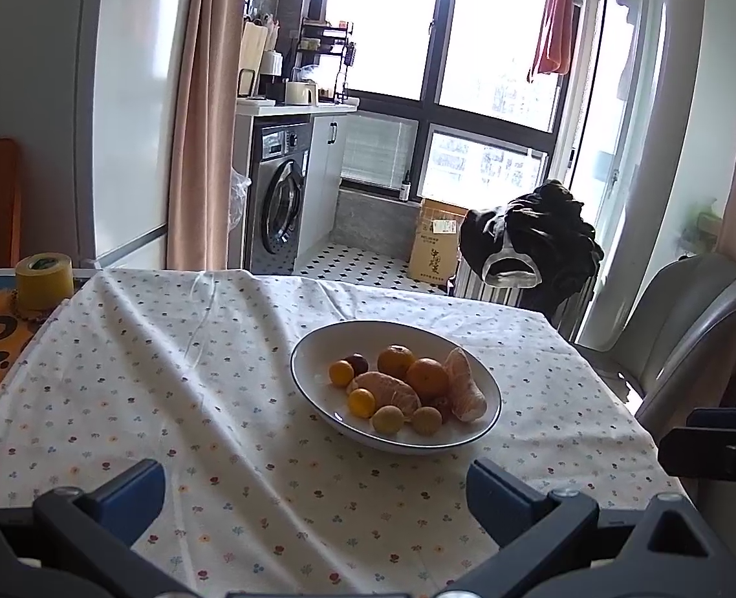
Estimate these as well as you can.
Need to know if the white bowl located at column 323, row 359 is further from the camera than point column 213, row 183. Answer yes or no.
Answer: No
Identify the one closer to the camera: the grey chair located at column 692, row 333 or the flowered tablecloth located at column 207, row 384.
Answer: flowered tablecloth
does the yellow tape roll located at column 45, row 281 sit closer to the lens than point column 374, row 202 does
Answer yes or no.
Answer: Yes
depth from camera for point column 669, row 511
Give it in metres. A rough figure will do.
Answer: 0.08
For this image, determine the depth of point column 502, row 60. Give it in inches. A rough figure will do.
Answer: 101
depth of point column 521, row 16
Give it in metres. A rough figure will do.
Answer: 2.41
